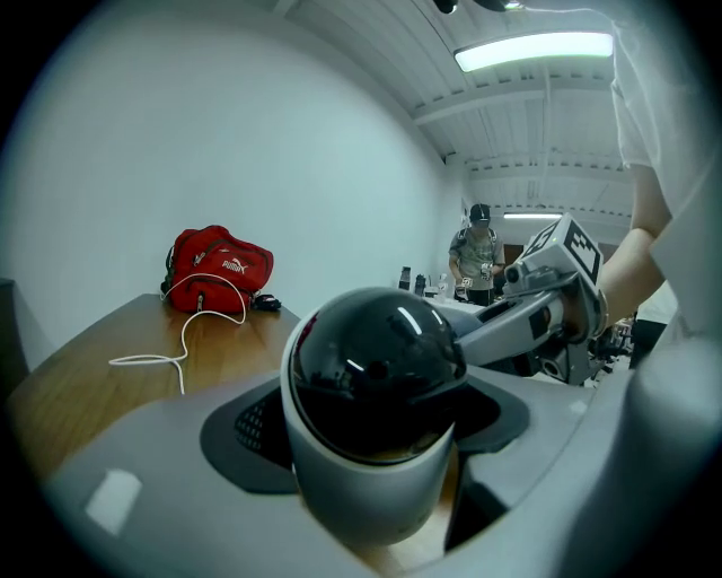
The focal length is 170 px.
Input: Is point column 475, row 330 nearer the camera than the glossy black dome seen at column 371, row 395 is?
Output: no
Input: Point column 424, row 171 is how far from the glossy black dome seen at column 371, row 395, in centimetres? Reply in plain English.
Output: The real-world distance between the glossy black dome seen at column 371, row 395 and point column 424, row 171 is approximately 227.7 centimetres.
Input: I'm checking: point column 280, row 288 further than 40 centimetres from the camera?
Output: yes
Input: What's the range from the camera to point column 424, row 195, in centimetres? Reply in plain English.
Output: The range from the camera to point column 424, row 195 is 176.1 centimetres.
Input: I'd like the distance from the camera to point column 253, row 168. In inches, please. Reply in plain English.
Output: Point column 253, row 168 is at a depth of 24.6 inches.
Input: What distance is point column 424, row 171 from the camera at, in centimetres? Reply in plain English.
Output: In this image, the depth of point column 424, row 171 is roughly 172.0 centimetres.
